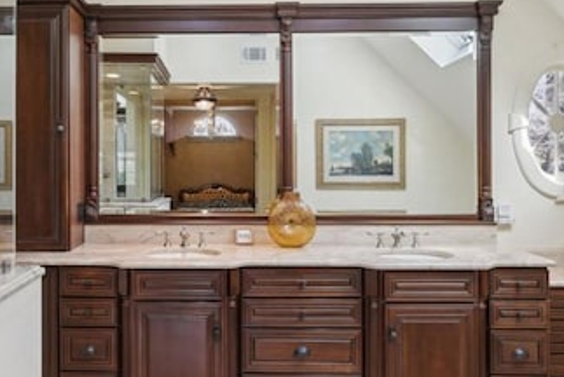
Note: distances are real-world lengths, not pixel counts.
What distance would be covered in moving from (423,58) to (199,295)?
1.98 m

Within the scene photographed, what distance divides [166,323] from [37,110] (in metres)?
1.33

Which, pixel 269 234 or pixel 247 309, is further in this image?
pixel 269 234

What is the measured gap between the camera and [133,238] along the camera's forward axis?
3.23 meters

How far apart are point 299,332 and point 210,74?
1.60 meters

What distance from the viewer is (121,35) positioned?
10.4 feet

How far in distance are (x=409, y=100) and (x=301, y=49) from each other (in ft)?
2.39

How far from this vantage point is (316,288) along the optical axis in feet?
9.08

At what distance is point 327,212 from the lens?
3.37m

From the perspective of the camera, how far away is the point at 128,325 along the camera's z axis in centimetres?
266

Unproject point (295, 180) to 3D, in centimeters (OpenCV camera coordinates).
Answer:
(7, -5, 333)

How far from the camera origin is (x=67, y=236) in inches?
111

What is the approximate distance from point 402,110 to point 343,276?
3.87 ft

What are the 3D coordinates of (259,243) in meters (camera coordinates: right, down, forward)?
(-0.15, 0.33, 3.31)

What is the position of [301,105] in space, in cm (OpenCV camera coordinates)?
(10, -51, 333)

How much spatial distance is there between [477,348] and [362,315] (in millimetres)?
579

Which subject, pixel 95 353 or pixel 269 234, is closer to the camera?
pixel 95 353

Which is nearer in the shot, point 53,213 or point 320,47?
point 53,213

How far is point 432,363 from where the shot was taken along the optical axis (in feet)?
9.23

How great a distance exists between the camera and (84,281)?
104 inches

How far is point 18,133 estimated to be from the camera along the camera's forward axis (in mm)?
2751
